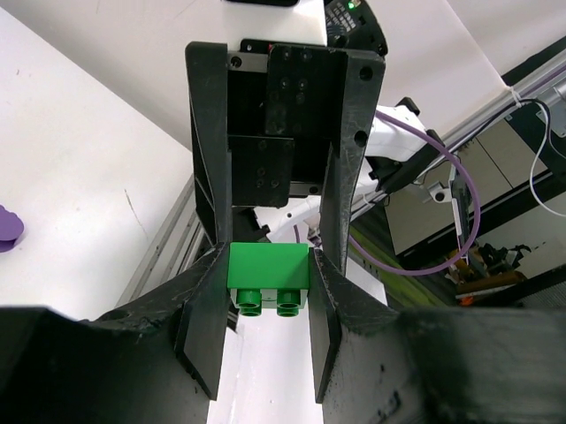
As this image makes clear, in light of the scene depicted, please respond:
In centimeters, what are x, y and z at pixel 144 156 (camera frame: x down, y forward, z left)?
(-11.4, 67.3, 26.9)

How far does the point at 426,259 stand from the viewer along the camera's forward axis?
3.54 meters

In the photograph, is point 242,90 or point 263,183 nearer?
point 242,90

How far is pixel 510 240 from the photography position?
421.1cm

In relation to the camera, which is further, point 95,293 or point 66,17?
point 66,17

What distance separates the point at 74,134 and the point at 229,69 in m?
0.52

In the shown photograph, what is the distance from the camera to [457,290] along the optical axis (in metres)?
4.28

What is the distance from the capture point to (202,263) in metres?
0.12

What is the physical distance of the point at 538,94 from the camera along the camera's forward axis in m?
0.64

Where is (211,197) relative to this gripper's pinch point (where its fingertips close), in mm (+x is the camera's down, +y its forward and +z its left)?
(-26, 41, 33)

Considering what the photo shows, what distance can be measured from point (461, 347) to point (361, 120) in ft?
0.55

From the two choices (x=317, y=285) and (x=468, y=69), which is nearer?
(x=317, y=285)

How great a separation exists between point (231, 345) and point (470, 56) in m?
0.68

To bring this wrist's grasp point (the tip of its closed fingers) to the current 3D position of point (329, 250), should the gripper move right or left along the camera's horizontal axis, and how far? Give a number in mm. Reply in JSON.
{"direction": "right", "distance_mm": 30}

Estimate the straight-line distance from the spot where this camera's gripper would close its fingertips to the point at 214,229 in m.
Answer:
0.07

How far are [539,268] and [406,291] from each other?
1803 mm

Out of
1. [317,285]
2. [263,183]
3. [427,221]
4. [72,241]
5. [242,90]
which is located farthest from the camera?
[427,221]

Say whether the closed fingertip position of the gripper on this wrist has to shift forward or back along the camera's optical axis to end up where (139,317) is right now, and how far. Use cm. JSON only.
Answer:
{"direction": "back", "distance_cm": 7.9}

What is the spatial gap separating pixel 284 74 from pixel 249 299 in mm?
121

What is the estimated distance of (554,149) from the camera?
24.60 inches

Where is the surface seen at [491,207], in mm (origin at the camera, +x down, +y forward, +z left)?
(-73, 3116, -1885)

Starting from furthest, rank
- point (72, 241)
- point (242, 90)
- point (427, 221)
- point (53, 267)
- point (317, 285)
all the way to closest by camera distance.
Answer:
point (427, 221)
point (72, 241)
point (53, 267)
point (242, 90)
point (317, 285)

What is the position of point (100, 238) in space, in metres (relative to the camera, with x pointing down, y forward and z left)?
(0.035, 0.514, 0.272)

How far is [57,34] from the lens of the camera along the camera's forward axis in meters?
0.69

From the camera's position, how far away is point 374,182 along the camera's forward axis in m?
0.53

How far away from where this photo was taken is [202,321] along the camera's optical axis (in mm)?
90

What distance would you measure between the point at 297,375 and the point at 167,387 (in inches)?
24.70
